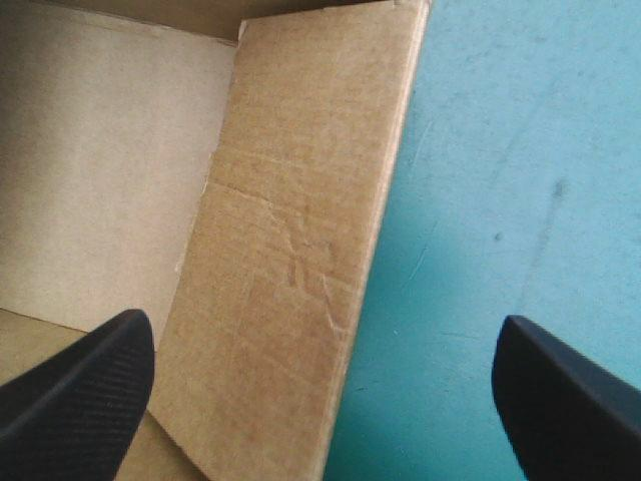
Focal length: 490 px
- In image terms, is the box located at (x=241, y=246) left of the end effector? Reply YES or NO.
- YES
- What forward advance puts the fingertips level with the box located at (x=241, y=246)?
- roughly 3 in
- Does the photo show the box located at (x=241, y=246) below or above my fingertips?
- above
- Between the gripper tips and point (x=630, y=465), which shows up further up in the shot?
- the gripper tips
